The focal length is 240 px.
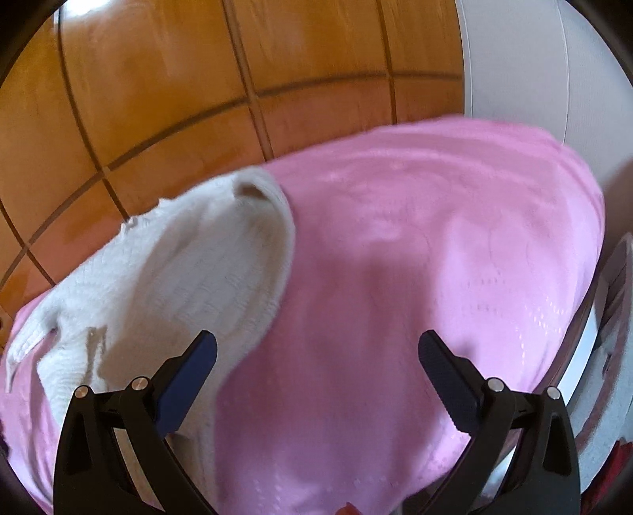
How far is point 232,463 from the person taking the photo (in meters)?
0.117

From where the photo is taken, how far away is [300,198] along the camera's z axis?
35.4cm

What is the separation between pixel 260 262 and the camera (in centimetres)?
23.5

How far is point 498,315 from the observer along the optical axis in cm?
16.1

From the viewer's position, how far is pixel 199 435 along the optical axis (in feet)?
0.385

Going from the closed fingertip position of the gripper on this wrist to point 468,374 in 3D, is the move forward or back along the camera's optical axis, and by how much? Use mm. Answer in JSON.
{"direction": "back", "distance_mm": 60}

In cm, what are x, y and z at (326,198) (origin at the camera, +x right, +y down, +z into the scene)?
(1.6, -9.3, 33.6)

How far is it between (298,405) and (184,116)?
0.599 m

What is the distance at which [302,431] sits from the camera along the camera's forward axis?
13.1 cm

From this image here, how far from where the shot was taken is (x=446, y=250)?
0.708ft

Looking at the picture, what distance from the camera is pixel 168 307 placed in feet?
0.535

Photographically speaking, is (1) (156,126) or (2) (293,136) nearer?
(1) (156,126)

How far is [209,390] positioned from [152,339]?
0.055 metres

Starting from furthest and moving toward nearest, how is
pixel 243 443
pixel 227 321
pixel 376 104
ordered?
1. pixel 376 104
2. pixel 227 321
3. pixel 243 443

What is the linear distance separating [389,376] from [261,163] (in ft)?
1.938

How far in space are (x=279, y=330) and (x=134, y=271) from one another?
259mm

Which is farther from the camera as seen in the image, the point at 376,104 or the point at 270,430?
the point at 376,104

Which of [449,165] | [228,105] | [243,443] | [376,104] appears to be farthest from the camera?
[376,104]

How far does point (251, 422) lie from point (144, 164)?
59.8 cm

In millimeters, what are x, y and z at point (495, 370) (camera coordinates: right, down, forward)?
(133, 78, 132)

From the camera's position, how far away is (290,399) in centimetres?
14.7

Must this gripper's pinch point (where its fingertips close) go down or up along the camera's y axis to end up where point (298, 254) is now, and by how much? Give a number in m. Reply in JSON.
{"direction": "up", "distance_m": 0.047}

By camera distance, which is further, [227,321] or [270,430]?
[227,321]

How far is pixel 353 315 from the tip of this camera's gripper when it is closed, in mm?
65

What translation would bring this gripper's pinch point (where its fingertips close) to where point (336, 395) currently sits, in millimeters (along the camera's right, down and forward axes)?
(13, 50, 16)

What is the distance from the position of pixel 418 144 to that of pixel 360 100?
0.880ft

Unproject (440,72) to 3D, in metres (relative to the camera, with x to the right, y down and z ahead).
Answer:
(0.454, -0.694, 0.587)
